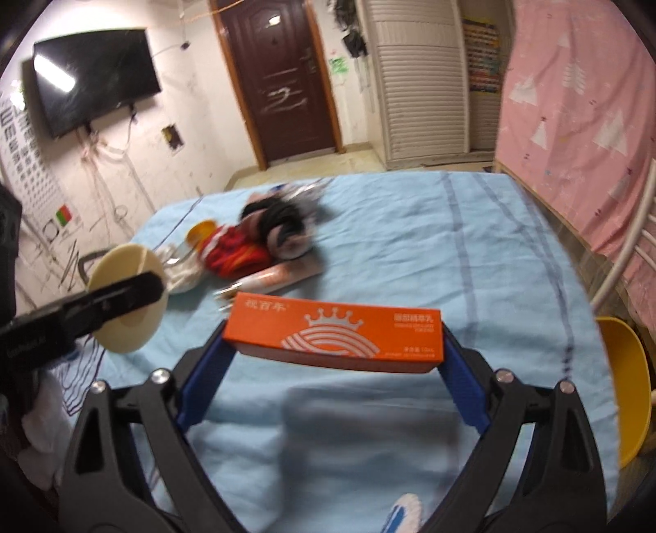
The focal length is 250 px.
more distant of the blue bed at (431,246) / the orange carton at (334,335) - The blue bed.
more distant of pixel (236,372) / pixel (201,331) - Pixel (201,331).
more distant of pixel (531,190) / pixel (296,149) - Pixel (296,149).
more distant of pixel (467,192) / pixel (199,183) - Pixel (199,183).
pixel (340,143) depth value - 233.8 cm.
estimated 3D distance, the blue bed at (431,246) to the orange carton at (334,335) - 13.9 cm.
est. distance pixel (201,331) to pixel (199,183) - 194.3 cm.
